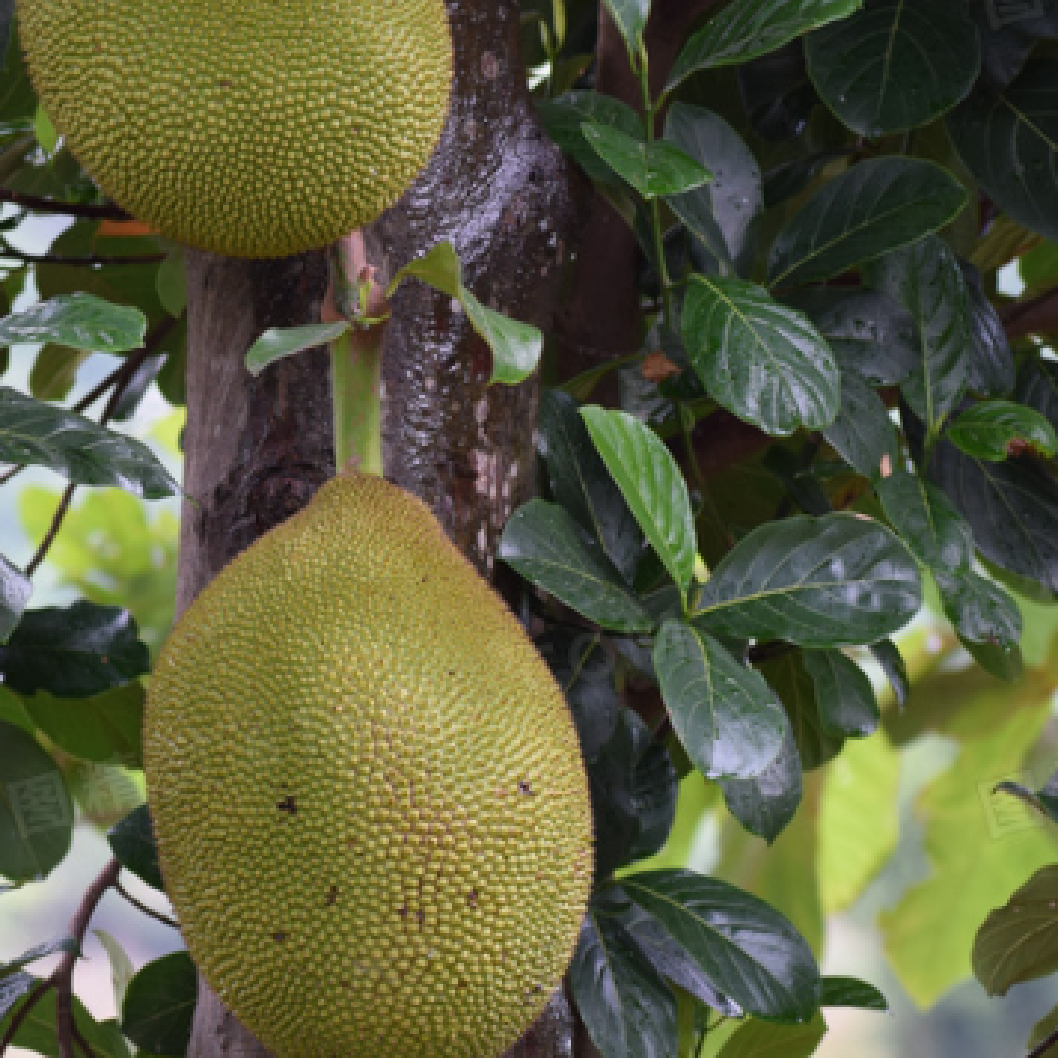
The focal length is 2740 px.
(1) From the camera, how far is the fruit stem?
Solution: Close to 1.65 m.
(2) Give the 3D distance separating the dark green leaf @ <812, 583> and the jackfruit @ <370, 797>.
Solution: About 0.34 m.
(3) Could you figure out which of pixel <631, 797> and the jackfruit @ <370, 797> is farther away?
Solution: Pixel <631, 797>, I'd say.
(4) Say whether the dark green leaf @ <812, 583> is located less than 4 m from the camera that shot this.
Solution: yes
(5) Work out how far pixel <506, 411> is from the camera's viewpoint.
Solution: That's 1.78 m.
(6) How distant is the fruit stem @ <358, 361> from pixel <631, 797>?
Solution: Approximately 0.39 m.
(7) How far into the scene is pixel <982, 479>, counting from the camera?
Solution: 1.92 m, roughly.
